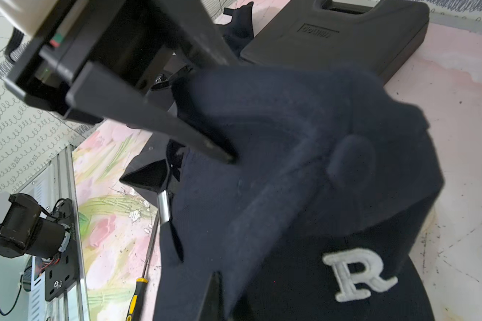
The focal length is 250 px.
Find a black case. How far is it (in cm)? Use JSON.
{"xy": [322, 33], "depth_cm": 39.2}
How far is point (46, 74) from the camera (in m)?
0.115
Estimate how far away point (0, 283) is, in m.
0.535
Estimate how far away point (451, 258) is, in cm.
24.3
